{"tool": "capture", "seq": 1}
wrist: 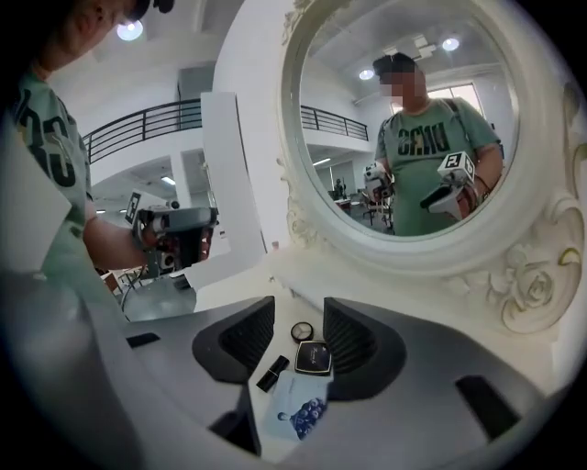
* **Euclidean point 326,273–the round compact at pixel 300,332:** 15.2 centimetres.
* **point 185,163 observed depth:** 230.7 centimetres.
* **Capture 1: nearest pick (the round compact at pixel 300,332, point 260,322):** Point 260,322.
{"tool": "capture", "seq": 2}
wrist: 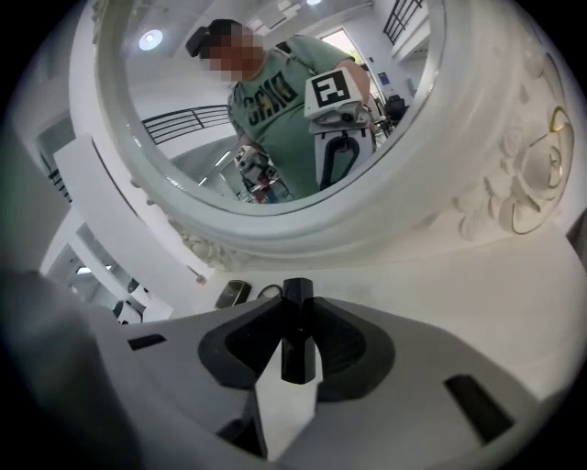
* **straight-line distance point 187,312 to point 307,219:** 94.6 centimetres.
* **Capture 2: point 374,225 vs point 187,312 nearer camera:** Point 374,225.
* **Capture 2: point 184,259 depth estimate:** 67.2 centimetres.
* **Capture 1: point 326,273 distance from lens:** 33.5 centimetres.
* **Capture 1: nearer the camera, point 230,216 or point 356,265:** Point 356,265.
